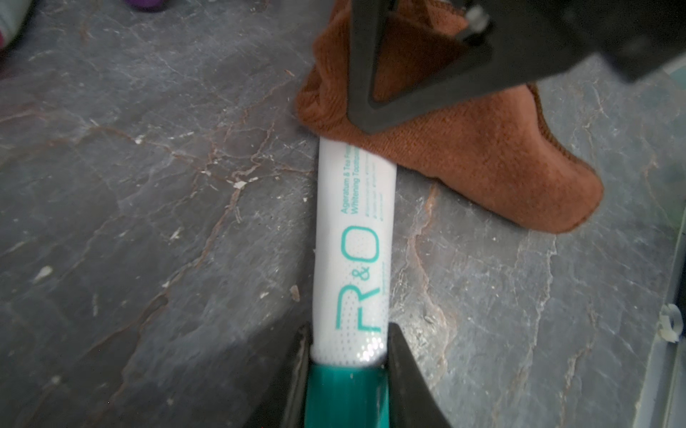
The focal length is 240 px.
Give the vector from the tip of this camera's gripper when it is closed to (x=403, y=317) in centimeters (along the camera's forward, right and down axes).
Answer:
(1.8, 2.8, -0.2)

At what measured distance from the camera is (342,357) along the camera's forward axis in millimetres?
74

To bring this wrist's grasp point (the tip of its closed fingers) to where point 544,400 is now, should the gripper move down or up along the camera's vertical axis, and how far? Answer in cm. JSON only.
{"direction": "down", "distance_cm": 3.7}

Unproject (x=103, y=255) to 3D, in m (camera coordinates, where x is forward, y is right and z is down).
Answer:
(0.091, -0.092, 0.017)

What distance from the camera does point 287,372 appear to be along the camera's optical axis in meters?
0.071

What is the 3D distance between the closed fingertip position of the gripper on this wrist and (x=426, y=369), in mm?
42

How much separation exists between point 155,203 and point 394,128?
0.355 ft

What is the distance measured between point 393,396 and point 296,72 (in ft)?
0.519

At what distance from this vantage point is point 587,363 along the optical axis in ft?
0.427

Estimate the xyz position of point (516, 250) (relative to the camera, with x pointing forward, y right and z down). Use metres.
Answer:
(0.145, 0.104, 0.023)

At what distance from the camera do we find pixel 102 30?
0.407ft

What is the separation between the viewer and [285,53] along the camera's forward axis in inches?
5.97

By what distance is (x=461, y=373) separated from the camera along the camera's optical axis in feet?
0.365

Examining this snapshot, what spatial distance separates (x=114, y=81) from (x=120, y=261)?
8.5 cm

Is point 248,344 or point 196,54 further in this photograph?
point 196,54

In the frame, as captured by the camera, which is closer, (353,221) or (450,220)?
(353,221)

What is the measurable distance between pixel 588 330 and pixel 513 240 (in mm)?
61

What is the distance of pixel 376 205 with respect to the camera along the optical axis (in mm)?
101

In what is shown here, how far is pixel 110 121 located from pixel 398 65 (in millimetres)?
129

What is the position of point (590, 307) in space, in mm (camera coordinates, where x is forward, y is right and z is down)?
(144, 148, 56)

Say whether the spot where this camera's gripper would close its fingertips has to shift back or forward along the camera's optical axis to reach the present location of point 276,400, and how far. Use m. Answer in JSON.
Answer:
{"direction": "back", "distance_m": 0.033}

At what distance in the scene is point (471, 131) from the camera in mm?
104

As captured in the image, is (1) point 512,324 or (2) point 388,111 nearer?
(2) point 388,111

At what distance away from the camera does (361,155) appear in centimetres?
11.1

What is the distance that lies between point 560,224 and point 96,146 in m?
0.227
